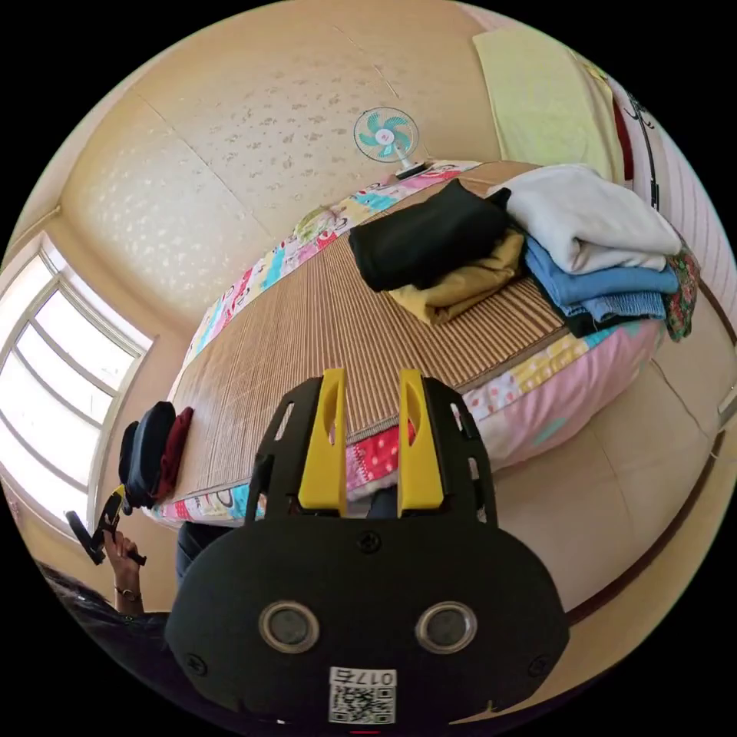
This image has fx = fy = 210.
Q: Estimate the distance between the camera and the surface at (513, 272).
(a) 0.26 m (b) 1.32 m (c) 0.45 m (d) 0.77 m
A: (a) 0.26 m
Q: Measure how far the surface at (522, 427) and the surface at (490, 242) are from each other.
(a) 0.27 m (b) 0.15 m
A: (a) 0.27 m
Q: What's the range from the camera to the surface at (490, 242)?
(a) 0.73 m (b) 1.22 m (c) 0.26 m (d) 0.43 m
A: (c) 0.26 m
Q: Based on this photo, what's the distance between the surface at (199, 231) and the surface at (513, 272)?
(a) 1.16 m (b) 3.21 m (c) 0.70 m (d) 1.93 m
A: (d) 1.93 m
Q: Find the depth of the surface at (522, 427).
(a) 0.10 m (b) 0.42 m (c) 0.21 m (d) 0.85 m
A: (c) 0.21 m
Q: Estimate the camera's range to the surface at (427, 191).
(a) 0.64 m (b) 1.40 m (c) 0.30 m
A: (a) 0.64 m
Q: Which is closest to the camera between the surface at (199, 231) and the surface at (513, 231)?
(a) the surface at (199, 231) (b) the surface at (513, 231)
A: (b) the surface at (513, 231)
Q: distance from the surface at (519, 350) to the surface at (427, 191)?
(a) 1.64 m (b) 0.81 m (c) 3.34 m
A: (b) 0.81 m
